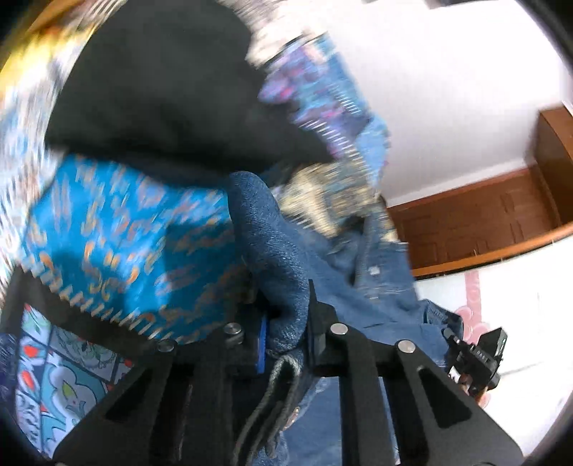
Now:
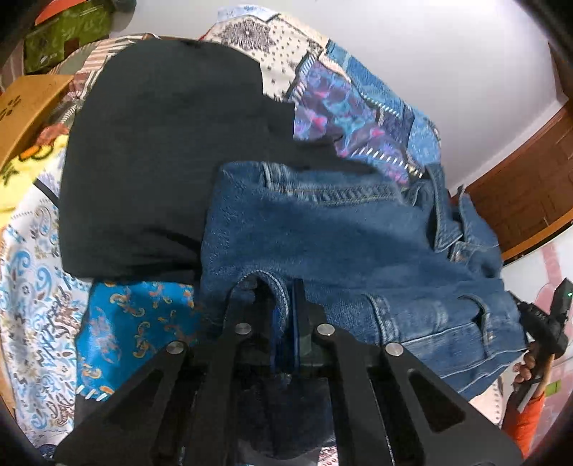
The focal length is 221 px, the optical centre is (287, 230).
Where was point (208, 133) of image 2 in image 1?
[202, 66]
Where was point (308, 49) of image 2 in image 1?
[301, 34]
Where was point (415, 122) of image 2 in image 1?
[372, 123]
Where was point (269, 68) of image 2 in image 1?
[261, 38]
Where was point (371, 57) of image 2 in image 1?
[357, 60]
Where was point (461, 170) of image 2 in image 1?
[406, 186]
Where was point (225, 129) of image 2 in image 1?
[214, 69]
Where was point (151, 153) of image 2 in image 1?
[161, 64]
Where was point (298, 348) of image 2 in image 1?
on the gripper
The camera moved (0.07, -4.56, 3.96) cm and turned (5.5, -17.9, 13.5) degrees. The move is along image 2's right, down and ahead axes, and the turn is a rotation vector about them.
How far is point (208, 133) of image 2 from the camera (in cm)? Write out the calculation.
Match in image 1: (202, 66)
Lens distortion: too large to triangulate
Estimated depth ≈ 14.0 cm
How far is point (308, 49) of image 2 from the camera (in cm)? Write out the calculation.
Match in image 1: (301, 34)
Lens distortion: too large to triangulate
Estimated depth ≈ 30.8 cm
